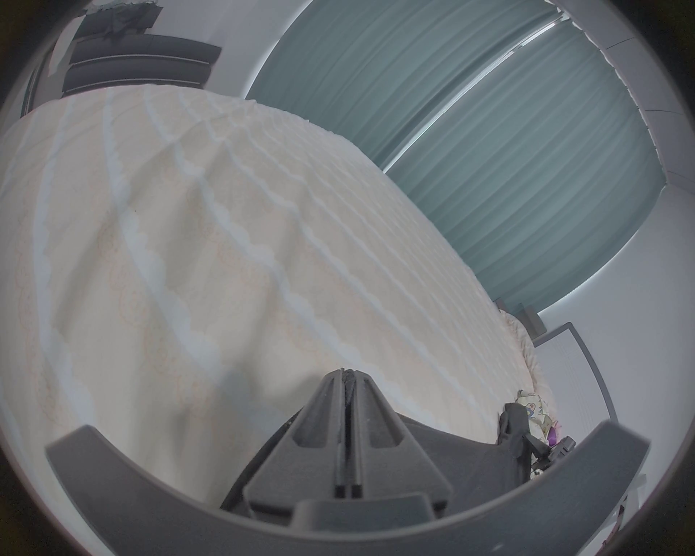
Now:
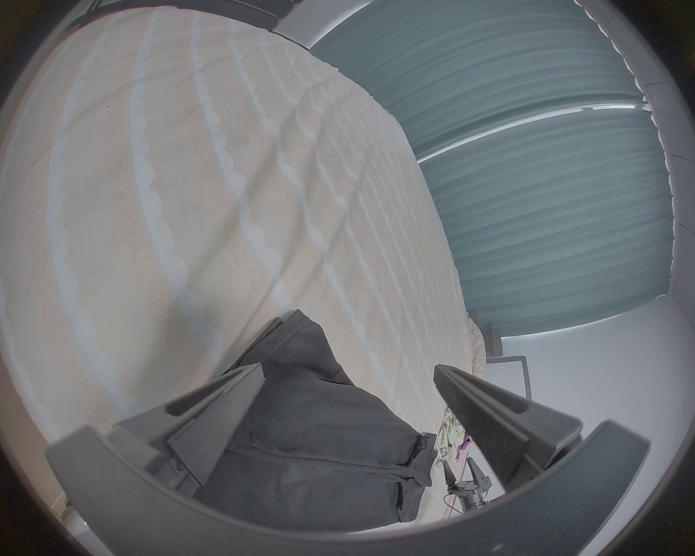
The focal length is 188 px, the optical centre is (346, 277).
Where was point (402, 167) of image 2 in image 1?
[367, 178]
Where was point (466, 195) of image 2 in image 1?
[446, 185]
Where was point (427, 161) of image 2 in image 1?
[394, 166]
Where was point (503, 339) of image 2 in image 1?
[540, 314]
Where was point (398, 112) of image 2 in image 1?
[346, 130]
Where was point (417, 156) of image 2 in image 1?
[381, 165]
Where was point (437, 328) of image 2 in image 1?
[481, 353]
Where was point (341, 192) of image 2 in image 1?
[264, 238]
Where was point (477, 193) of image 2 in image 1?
[456, 178]
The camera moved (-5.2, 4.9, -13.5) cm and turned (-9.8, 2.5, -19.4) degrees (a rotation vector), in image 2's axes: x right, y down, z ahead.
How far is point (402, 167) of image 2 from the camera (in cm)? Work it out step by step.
Same point in image 1: (367, 178)
Lens distortion: too large to triangulate
Depth by eye ~ 65.2 cm
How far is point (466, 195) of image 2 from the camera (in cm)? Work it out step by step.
Same point in image 1: (446, 185)
Lens distortion: too large to triangulate
Depth by eye ~ 119.0 cm
